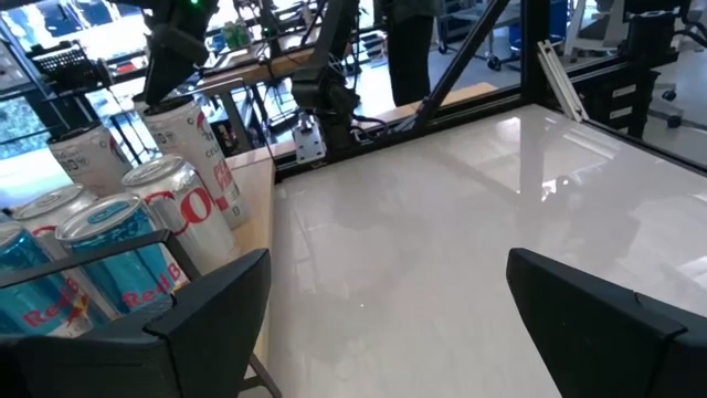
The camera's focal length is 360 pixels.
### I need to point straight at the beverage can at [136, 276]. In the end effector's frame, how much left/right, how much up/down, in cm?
left 15.3 centimetres, down 6.8 centimetres

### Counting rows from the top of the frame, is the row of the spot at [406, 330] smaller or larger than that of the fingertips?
larger

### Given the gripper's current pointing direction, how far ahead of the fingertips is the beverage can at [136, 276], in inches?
about 4.0 inches

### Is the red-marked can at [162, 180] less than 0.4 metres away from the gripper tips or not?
yes

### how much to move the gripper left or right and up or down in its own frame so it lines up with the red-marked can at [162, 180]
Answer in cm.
left 17.7 centimetres, down 3.1 centimetres

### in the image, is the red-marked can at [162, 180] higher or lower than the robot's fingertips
higher

